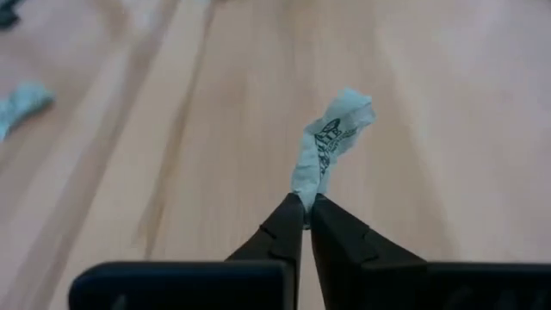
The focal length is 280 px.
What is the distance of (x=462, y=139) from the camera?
9.02 inches

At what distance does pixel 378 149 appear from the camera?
0.220 meters

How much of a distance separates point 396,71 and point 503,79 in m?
0.108

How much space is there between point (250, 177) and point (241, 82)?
0.344ft

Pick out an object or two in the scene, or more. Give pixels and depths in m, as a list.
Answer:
- sachet [300,191]: 0.106 m

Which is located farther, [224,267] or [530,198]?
[530,198]

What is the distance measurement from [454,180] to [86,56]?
348mm

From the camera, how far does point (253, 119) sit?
0.233 meters

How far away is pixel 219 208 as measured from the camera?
18.5 cm

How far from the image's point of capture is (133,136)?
21.8 cm

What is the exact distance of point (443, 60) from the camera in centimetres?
29.4

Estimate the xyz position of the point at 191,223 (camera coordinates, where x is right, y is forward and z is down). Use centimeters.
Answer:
(-5.5, 17.8, 4.3)

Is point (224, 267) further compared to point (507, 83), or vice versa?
point (507, 83)

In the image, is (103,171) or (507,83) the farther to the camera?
(507,83)

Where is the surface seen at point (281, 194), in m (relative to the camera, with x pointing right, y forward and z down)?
(0.003, 0.193, 0.026)

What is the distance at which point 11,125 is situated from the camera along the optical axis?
0.218 meters

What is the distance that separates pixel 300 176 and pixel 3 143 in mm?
238

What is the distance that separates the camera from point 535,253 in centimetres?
17.5
